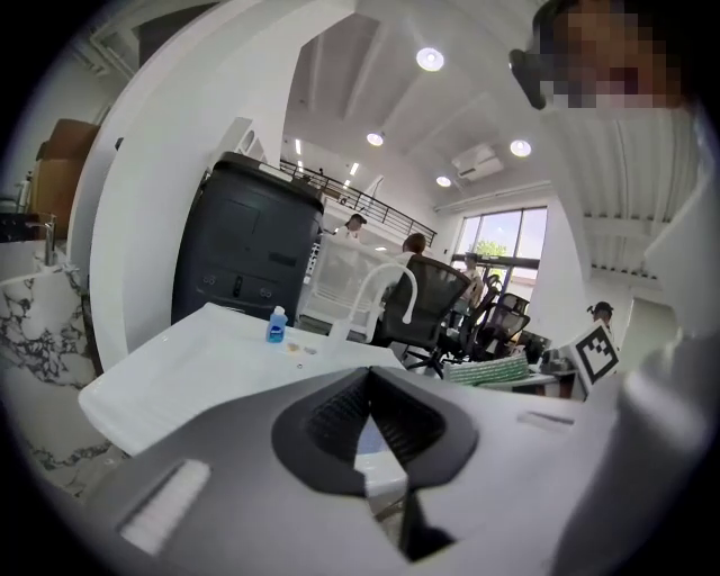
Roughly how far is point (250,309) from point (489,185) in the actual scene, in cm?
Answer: About 640 cm.
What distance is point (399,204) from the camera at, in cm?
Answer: About 574 cm.
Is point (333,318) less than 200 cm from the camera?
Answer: Yep.
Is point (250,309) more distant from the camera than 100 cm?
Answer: Nope.
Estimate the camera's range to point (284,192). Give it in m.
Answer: About 0.58 m.
